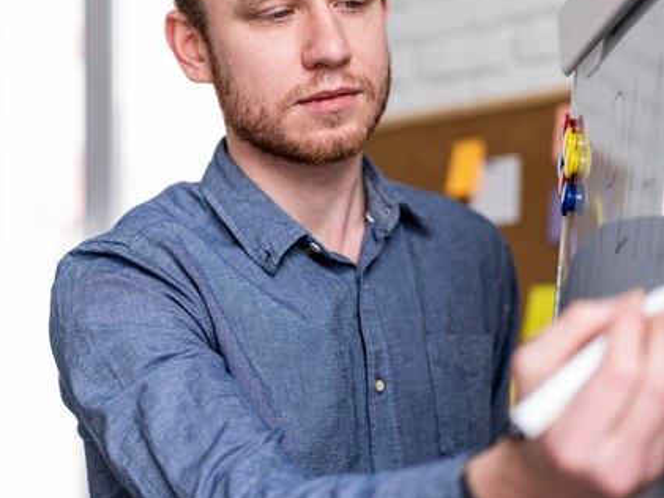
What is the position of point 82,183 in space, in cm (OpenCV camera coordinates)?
(-68, -18, 364)

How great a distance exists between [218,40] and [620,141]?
0.53 m

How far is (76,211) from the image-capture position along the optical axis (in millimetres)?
3683

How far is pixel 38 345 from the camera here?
3.91 metres

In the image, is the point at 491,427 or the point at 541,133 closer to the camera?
the point at 491,427

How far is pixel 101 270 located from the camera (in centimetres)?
106

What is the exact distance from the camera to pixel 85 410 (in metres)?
0.95

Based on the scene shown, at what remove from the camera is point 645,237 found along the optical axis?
691 mm

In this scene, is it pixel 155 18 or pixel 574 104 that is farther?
pixel 155 18

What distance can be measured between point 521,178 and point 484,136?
118mm

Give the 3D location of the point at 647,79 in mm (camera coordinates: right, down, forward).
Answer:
(169, -91, 722)

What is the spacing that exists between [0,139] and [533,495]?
369cm

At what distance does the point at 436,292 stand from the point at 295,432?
28 cm

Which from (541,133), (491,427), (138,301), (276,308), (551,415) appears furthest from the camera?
(541,133)

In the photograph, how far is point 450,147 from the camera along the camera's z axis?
2.34 metres

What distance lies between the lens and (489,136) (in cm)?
226

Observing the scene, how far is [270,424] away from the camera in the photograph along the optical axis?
1125 millimetres

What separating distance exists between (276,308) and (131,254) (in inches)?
6.6

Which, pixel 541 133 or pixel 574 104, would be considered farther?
pixel 541 133

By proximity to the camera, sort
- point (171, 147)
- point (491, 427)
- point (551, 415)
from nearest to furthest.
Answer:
1. point (551, 415)
2. point (491, 427)
3. point (171, 147)

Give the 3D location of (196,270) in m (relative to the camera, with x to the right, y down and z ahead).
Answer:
(-0.12, 0.02, 1.14)

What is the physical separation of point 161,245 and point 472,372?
0.40m

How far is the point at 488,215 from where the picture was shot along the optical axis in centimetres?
226
